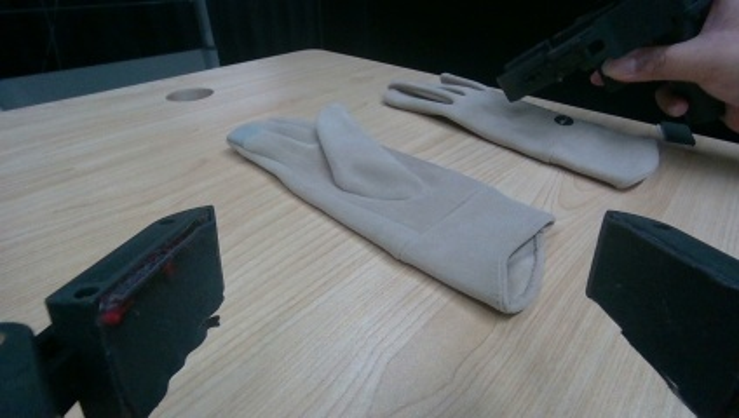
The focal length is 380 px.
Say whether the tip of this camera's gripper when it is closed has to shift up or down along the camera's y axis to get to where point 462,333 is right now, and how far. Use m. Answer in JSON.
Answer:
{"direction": "down", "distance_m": 0.045}

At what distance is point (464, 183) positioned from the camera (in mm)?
255

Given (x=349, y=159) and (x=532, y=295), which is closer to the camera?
(x=532, y=295)

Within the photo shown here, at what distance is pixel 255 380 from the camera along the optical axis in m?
0.137

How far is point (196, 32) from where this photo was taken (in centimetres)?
150.9

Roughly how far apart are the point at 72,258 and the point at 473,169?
24.7 centimetres

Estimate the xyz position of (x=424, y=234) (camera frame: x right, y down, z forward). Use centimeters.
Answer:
(3.1, 1.4, 20.8)

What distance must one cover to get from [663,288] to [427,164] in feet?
0.693

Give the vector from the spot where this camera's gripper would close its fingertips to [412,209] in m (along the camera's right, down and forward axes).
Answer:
(0.016, -0.006, 0.117)

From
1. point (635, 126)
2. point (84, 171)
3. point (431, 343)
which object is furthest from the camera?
point (635, 126)

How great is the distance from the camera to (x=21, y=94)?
4.077 feet

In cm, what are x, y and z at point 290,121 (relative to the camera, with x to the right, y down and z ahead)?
(-6.4, -7.2, 31.2)

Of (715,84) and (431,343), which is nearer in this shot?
(431,343)

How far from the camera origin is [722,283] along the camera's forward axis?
60 millimetres

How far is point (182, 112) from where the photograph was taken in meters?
0.372

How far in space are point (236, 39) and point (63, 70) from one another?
1.991ft

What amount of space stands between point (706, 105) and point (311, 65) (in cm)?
42.8

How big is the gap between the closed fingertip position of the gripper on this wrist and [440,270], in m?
0.079

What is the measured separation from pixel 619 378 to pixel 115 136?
0.383 meters

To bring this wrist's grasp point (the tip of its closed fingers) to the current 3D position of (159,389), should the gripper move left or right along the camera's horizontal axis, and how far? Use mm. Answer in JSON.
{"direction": "left", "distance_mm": 48}

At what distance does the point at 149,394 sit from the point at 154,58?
170.0 centimetres

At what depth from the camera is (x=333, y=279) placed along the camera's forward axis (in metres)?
0.181

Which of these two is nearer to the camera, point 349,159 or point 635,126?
point 349,159

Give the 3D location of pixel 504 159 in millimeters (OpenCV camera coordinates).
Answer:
(103, -37, 284)

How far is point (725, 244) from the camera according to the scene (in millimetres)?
204

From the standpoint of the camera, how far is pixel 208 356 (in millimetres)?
146

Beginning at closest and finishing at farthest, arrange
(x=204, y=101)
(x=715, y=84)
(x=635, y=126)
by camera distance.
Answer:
(x=715, y=84) < (x=635, y=126) < (x=204, y=101)
